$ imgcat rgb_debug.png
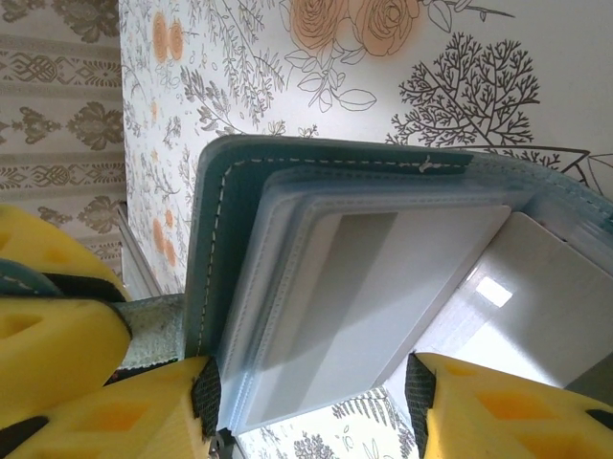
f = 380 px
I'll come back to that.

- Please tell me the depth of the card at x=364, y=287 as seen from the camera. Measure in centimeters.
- Approx. 8.9 cm
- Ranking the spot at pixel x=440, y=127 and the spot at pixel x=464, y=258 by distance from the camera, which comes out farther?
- The spot at pixel x=440, y=127
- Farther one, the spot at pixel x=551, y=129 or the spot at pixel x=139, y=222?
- The spot at pixel x=139, y=222
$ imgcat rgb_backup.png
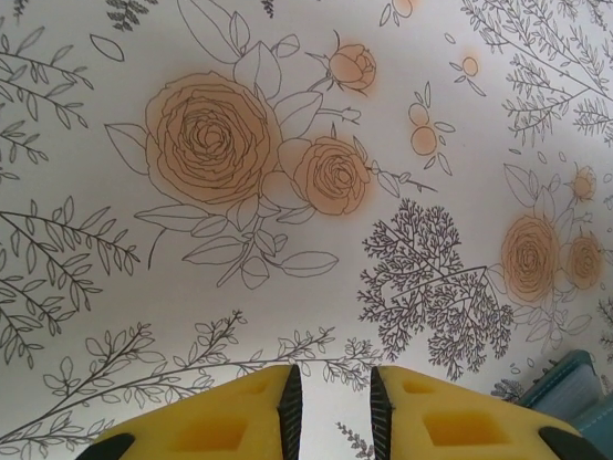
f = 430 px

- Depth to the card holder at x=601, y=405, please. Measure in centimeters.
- Approx. 16.5 cm
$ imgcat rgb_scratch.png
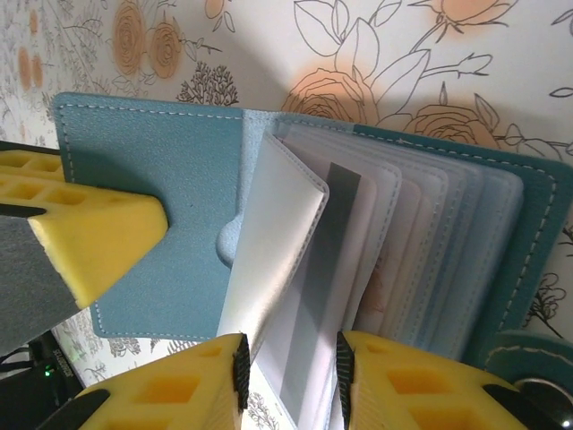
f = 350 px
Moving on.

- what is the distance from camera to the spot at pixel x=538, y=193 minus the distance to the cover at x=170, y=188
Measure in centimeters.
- Approx. -4.5 cm
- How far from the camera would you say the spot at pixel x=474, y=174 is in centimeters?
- Approx. 8.0 cm
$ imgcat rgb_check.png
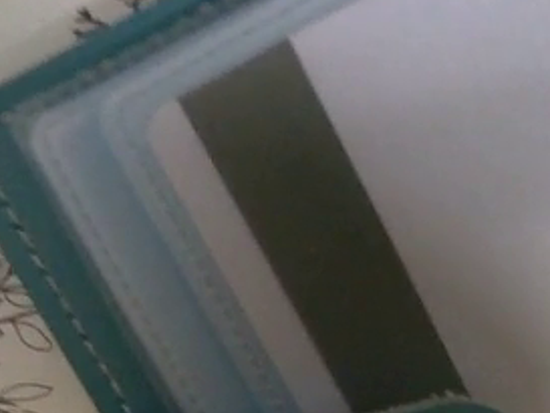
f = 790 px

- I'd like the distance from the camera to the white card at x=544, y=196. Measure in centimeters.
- Approx. 8.6 cm
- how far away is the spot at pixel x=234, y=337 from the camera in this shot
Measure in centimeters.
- Approx. 9.0 cm
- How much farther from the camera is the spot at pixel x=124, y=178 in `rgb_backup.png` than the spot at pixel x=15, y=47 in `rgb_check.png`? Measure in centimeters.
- 2.7 cm
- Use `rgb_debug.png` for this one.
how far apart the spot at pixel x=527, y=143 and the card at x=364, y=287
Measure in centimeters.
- Approx. 6.0 cm
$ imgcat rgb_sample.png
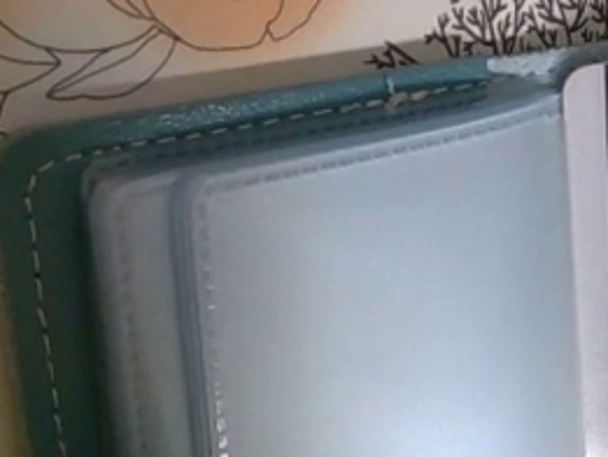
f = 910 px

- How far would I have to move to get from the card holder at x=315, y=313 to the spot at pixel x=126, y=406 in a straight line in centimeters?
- Approx. 2.3 cm
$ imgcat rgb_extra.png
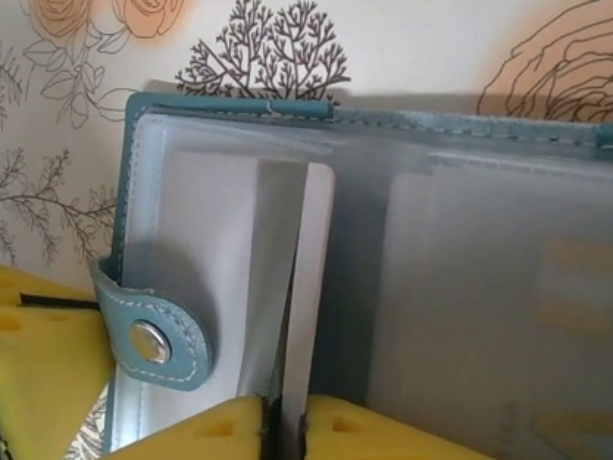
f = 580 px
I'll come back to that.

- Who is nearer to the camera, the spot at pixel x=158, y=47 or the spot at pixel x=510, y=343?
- The spot at pixel x=510, y=343
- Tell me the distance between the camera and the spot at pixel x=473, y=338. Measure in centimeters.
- Approx. 8.3 cm
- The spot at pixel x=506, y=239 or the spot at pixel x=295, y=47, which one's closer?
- The spot at pixel x=506, y=239
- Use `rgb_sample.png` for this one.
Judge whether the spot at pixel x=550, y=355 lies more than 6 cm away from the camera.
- Yes
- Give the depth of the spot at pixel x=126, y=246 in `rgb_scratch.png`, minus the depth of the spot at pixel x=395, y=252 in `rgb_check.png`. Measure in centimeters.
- 3.2 cm
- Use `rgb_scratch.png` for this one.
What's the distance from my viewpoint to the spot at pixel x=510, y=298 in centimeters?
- Approx. 8.5 cm
